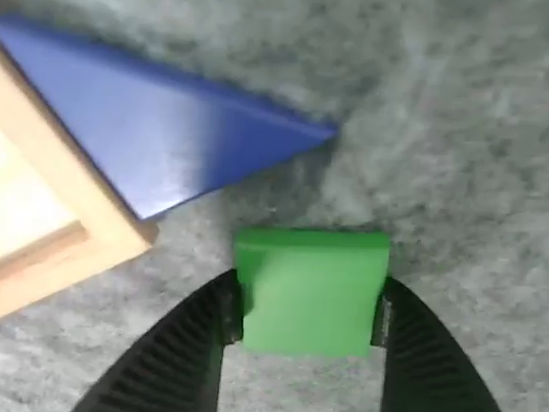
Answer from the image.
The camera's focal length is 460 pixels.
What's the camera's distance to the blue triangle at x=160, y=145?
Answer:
4.0 inches
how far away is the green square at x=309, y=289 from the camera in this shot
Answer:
4.6 inches
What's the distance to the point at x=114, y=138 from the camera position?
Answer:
4.0 inches
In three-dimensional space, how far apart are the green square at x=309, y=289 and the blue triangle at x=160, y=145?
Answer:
2.0 inches
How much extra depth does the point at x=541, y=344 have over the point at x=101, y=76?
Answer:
1.5 inches
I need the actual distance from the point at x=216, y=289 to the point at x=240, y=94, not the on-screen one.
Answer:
1.8 inches
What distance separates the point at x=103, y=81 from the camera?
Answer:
3.7 inches
